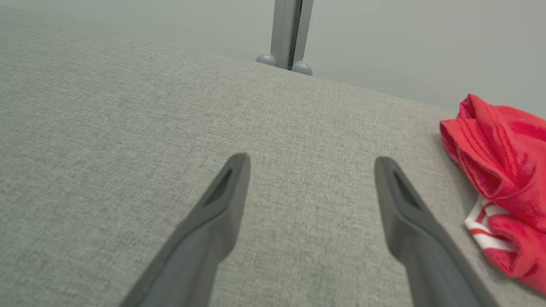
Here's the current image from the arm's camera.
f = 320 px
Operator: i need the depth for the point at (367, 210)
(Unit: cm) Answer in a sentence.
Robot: From where the picture was taken, the point at (367, 210) is about 17.2 centimetres away.
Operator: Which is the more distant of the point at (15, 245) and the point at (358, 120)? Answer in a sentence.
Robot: Out of the point at (15, 245) and the point at (358, 120), the one further from the camera is the point at (358, 120).
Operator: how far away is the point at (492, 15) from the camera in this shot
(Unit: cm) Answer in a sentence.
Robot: The point at (492, 15) sits 44.4 centimetres from the camera.
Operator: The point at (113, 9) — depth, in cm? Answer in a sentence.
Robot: Looking through the camera, the point at (113, 9) is about 64.5 centimetres away.
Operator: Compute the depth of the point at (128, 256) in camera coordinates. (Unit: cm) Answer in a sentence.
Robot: The camera is separated from the point at (128, 256) by 14.0 centimetres.
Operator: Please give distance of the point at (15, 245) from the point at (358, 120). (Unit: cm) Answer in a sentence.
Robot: The Euclidean distance from the point at (15, 245) to the point at (358, 120) measures 21.1 centimetres.
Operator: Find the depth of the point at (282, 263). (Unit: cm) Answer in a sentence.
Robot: Measured from the camera, the point at (282, 263) is 14.3 centimetres away.
